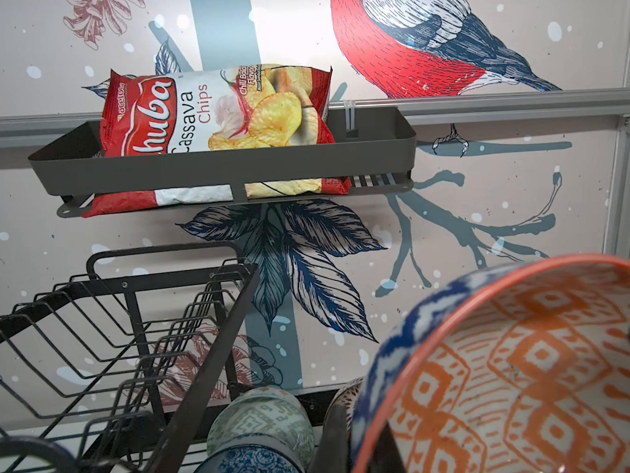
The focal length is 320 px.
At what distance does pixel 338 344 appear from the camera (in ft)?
1.866

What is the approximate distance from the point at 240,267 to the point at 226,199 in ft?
0.245

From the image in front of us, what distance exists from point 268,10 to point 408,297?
47.3 centimetres

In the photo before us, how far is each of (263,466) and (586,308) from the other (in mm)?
343

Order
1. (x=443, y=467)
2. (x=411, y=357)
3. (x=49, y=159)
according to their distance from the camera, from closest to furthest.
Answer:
(x=411, y=357), (x=443, y=467), (x=49, y=159)

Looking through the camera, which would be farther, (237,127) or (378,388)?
(237,127)

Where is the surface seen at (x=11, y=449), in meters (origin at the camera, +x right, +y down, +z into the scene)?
(-0.104, 0.069, 0.125)

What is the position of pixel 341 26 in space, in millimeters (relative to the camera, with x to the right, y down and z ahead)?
(42, -289, 466)

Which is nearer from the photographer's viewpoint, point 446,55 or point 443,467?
point 443,467

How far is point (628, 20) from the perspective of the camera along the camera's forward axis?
42.7 cm

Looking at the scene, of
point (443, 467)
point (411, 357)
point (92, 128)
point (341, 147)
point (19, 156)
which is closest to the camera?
point (411, 357)

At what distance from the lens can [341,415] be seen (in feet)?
0.283

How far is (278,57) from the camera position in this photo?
1.572 feet

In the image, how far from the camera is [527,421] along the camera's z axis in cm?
11.6

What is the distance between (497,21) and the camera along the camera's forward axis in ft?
1.465

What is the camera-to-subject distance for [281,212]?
1.730 feet

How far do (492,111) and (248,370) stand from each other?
0.559 meters

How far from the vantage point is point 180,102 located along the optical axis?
1.278ft

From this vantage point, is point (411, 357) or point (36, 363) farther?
point (36, 363)

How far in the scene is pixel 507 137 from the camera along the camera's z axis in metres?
0.481

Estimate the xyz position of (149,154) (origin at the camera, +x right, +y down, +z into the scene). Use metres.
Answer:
(-0.175, -0.082, 0.368)

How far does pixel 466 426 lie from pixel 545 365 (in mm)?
38

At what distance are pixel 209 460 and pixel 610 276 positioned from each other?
14.00 inches
